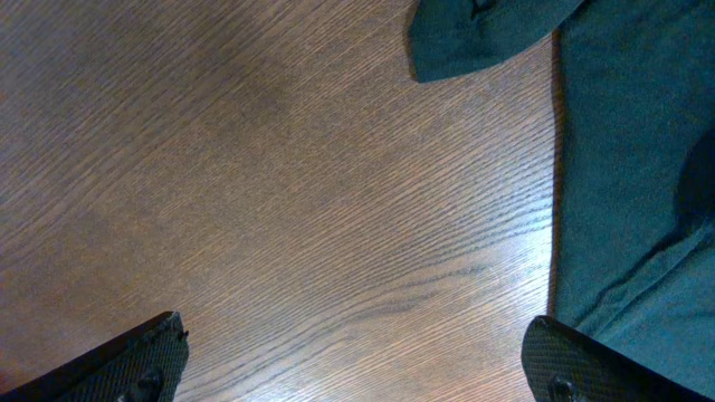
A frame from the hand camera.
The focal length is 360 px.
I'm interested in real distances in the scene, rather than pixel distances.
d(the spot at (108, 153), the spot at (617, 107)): 292 mm
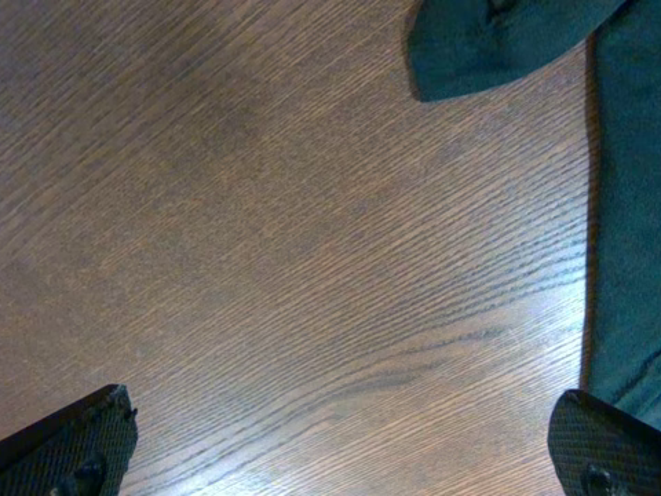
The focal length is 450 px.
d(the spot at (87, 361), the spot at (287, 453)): 123 mm
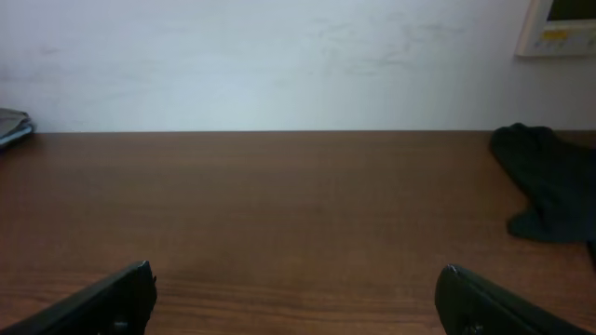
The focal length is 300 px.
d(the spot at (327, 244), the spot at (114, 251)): 245 mm
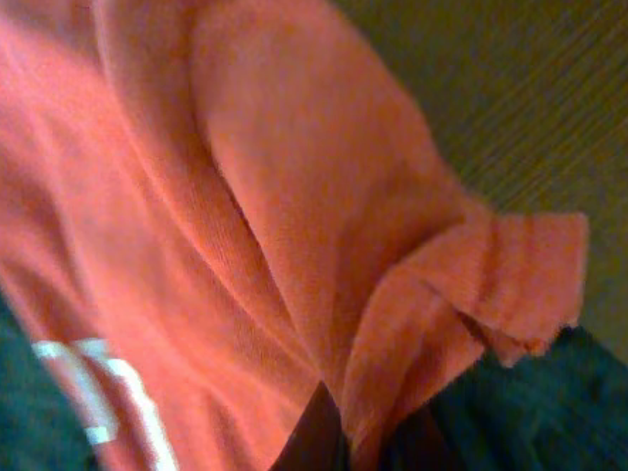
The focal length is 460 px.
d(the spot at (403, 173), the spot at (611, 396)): 92 mm
